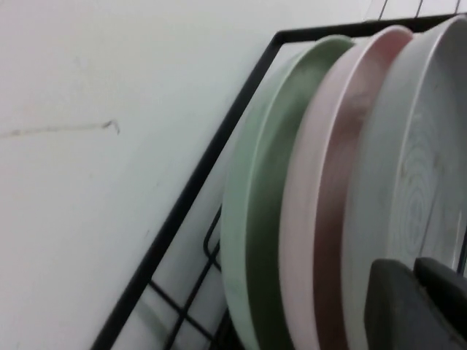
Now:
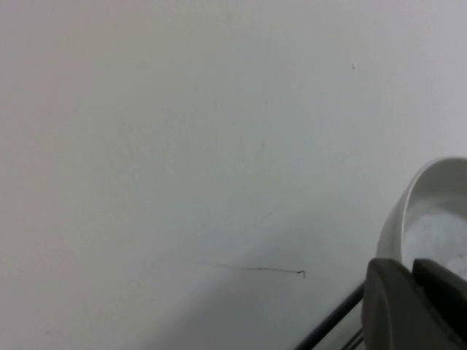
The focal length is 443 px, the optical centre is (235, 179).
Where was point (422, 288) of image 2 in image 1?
on the gripper
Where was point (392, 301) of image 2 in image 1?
on the gripper
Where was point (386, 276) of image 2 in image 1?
on the gripper
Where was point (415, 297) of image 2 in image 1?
on the gripper
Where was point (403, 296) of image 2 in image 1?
on the gripper
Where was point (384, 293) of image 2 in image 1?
on the gripper
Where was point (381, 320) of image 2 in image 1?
on the gripper
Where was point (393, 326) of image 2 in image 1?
on the gripper
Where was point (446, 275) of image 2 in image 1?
on the gripper
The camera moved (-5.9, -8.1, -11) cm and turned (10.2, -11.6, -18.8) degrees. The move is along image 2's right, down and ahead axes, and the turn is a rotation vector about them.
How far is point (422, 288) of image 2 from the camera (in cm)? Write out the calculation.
Match in image 1: it moves with the camera, so can't triangulate
Depth ≈ 9.7 cm
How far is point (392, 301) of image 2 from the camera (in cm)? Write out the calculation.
Match in image 1: it moves with the camera, so can't triangulate
Depth ≈ 9.1 cm
